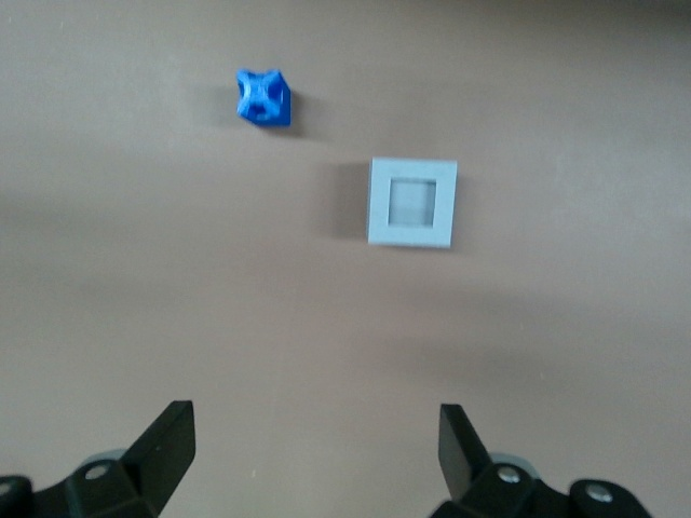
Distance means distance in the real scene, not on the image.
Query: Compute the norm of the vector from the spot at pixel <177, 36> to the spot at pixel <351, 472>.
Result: Roughly 60.5 cm.
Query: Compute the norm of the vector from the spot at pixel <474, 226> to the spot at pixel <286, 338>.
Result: Roughly 28.2 cm.
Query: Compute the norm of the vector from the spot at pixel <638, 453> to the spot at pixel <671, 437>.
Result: Roughly 5.0 cm.
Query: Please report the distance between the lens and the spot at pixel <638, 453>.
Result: Roughly 58.9 cm.
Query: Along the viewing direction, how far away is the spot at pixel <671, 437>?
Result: Looks like 58.5 cm.
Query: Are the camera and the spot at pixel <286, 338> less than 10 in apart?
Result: No
